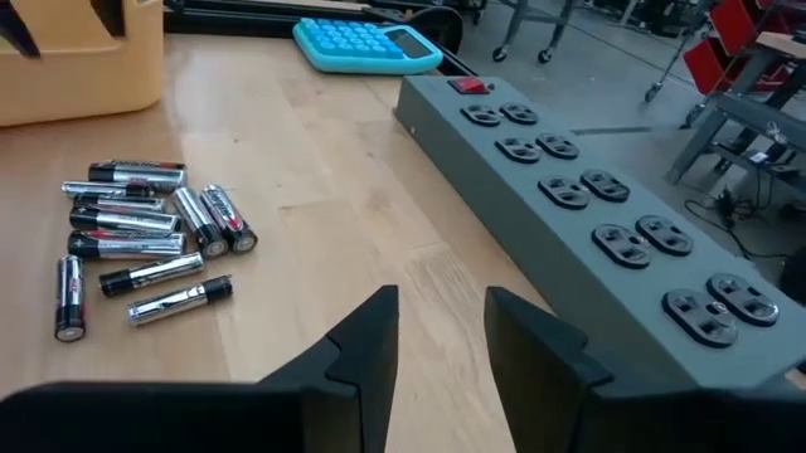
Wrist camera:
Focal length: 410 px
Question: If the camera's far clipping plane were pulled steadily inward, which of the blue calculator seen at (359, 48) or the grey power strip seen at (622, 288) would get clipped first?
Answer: the blue calculator

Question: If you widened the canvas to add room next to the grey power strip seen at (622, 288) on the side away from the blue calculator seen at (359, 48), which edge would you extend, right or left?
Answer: right

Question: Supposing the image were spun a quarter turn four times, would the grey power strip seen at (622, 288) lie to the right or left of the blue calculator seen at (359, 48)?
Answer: right

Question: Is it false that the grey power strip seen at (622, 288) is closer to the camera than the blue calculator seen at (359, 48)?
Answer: no

